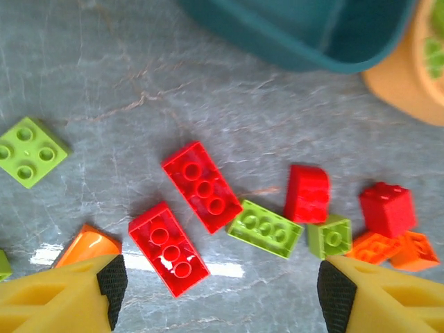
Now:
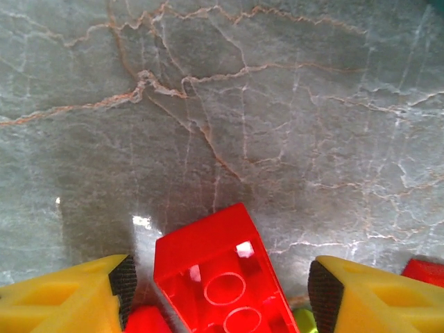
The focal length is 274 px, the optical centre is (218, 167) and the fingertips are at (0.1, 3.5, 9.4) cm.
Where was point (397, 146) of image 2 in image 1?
[259, 107]
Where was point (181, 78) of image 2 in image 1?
[157, 92]
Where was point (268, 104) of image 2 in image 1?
[195, 97]
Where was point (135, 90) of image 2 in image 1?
[140, 100]
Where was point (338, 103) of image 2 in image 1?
[224, 92]
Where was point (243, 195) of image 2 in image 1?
[194, 140]
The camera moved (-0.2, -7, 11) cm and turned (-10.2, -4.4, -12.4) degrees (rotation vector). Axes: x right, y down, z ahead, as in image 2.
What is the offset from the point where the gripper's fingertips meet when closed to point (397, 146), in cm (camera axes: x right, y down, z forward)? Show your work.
Match in image 1: (259, 107)
Lens distortion: small
With the camera's turn undone = (259, 107) rotated by (10.2, 4.4, 12.4) degrees = (302, 66)
Disparity in x = 302 - 397 = -95 px
Pixels from centre = 302 - 218 = 84 px
Depth = (focal length * move right - pixels from centre * move ahead) / disparity = (274 * (-0.2) - 84 * 11) / (-95) = (-54.8 - 924) / (-95) = -978.8 / (-95) = 10.3 cm
Right of the camera = (x - centre x) * depth / focal length = (397 - 218) * 10.3 / 274 = 6.7 cm
Down from the camera = (y - centre y) * depth / focal length = (146 - 167) * 10.3 / 274 = -0.8 cm
From the fingertips = (right, down, depth) - fingertips = (6.7, -0.8, 10.3) - (0.1, 3.5, 9.4) = (6.6, -4.3, 0.9) cm
If I closed now, would that point be between the fingertips? no
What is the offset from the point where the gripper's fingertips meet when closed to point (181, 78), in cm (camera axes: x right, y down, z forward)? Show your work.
Match in image 1: (157, 92)
Lens distortion: small
With the camera's turn undone = (157, 92) rotated by (10.2, 4.4, 12.4) degrees = (199, 28)
Disparity in y = 28 - 78 = -50 px
Pixels from centre = 28 - 167 = -139 px
Depth = (focal length * move down - pixels from centre * move ahead) / disparity = (274 * (-7) - (-139) * 11) / (-50) = (-1918 - (-1529)) / (-50) = -389 / (-50) = 7.8 cm
Right of the camera = (x - centre x) * depth / focal length = (181 - 218) * 7.8 / 274 = -1.1 cm
Down from the camera = (y - centre y) * depth / focal length = (78 - 167) * 7.8 / 274 = -2.5 cm
From the fingertips = (right, down, depth) - fingertips = (-1.1, -2.5, 7.8) - (0.1, 3.5, 9.4) = (-1.2, -6.0, -1.6) cm
If I closed now, would that point be between the fingertips? no
